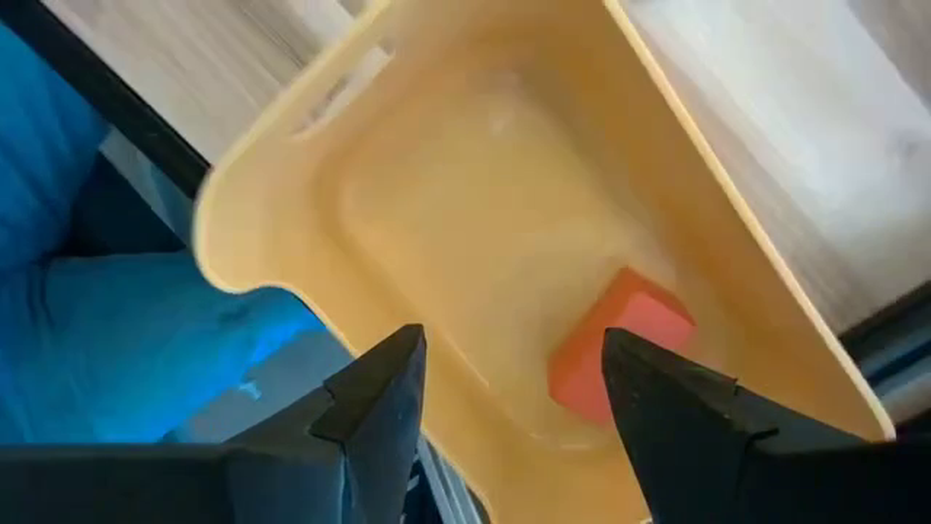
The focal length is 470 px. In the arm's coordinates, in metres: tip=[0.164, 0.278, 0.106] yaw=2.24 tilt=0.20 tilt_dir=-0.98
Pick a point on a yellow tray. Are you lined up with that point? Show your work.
Yellow tray: at (438, 191)
Spot straight below the gripper: (544, 230)
Error right in the image: about -0.047 m
Error up in the image: about 0.016 m
Image right, in the arm's axes = (cos(yaw), sin(yaw)) = (cos(2.24), sin(2.24)) = (-0.620, 0.784)
Image up, in the arm's axes = (-sin(yaw), cos(yaw)) = (-0.784, -0.620)
Move = error right * image right + error up * image up = -0.047 * (-0.620, 0.784) + 0.016 * (-0.784, -0.620) = (0.017, -0.047) m
Goal = tip + move = (0.164, 0.278) + (0.017, -0.047) = (0.181, 0.231) m
Distance to move = sqrt(0.017^2 + (-0.047)^2) = 0.050 m
Lined up (within 0.02 m)? 0.050 >= 0.02, so no
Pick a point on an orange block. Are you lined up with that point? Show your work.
Orange block: at (585, 355)
Spot straight below the gripper: (544, 230)
Error right in the image: about 0.020 m
Error up in the image: about -0.045 m
Image right, in the arm's axes = (cos(yaw), sin(yaw)) = (cos(2.24), sin(2.24)) = (-0.620, 0.784)
Image up, in the arm's axes = (-sin(yaw), cos(yaw)) = (-0.784, -0.620)
Move = error right * image right + error up * image up = 0.020 * (-0.620, 0.784) + (-0.045) * (-0.784, -0.620) = (0.023, 0.044) m
Goal = tip + move = (0.164, 0.278) + (0.023, 0.044) = (0.187, 0.322) m
Distance to move = sqrt(0.023^2 + 0.044^2) = 0.050 m
Lined up (within 0.02 m)? 0.050 >= 0.02, so no
